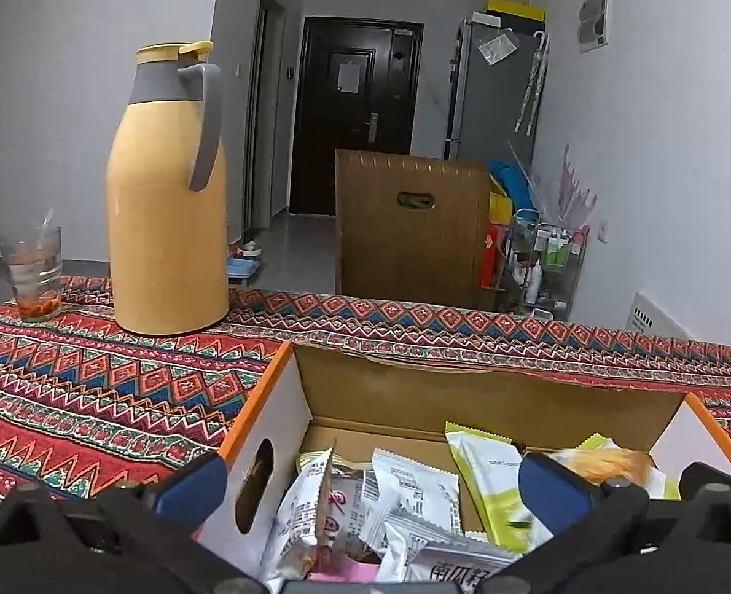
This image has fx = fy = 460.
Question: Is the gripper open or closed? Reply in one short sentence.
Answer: The gripper is open, with its two jaws apart.

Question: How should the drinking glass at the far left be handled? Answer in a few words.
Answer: Gently, keeping it upright.

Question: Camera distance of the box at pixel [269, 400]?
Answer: I'd say 27.1 centimeters.

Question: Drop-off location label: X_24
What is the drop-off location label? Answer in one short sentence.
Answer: The drop-off location label is X_24.

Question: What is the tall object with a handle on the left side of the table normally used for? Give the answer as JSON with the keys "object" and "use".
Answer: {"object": "jug", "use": "holding and pouring drinks"}

